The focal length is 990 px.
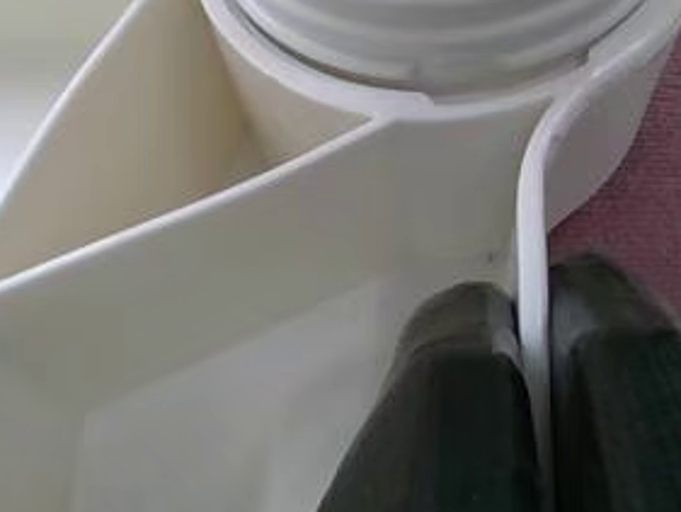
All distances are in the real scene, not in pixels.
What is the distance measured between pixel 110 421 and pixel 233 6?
7.0cm

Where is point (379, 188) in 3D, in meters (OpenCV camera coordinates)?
(0.005, -0.008, 0.122)

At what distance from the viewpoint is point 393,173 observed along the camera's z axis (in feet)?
0.392

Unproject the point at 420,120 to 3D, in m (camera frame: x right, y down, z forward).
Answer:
(0.009, -0.015, 0.110)

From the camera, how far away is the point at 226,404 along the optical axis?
152 mm

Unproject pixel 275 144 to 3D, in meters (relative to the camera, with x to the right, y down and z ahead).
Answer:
(-0.009, -0.016, 0.139)

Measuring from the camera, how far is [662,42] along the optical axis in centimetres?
11.2

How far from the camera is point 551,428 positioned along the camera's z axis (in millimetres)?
75

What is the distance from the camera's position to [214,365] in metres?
0.153

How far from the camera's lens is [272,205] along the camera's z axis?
123 mm

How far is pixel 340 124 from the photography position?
0.378ft

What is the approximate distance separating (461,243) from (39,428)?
0.066 metres

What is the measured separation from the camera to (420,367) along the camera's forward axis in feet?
0.246

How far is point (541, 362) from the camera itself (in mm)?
79
